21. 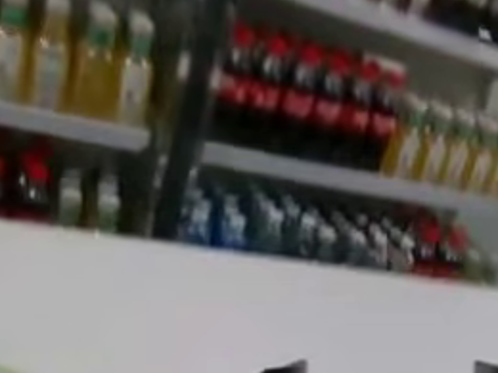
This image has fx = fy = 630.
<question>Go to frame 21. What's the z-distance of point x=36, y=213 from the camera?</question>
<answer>Approximately 4.2 ft.</answer>
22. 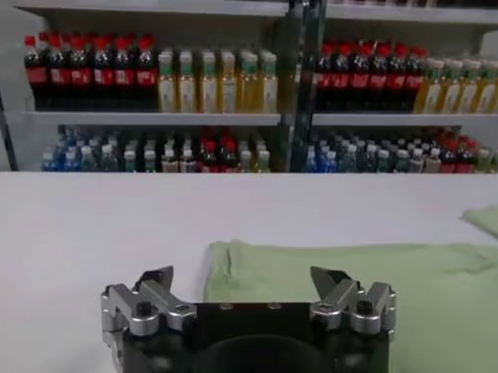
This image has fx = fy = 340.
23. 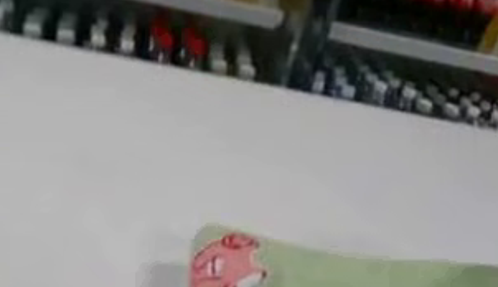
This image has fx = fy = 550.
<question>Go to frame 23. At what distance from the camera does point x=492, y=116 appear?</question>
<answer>Its depth is about 5.0 ft.</answer>
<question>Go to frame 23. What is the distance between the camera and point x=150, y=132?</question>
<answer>1.4 ft or so.</answer>
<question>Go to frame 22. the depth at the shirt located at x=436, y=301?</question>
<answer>That's 1.0 ft.</answer>
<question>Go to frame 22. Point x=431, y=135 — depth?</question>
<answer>It's about 5.0 ft away.</answer>
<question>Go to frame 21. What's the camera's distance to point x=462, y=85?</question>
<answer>About 6.0 ft.</answer>
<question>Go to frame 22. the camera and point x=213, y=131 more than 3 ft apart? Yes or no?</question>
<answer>Yes.</answer>
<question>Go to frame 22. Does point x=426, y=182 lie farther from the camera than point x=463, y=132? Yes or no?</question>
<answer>No.</answer>
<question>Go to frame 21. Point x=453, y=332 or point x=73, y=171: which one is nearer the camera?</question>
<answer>Going with point x=453, y=332.</answer>
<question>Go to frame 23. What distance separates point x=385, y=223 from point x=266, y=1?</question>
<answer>I get 3.1 ft.</answer>
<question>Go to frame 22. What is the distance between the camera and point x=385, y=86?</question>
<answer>Roughly 4.2 ft from the viewpoint.</answer>
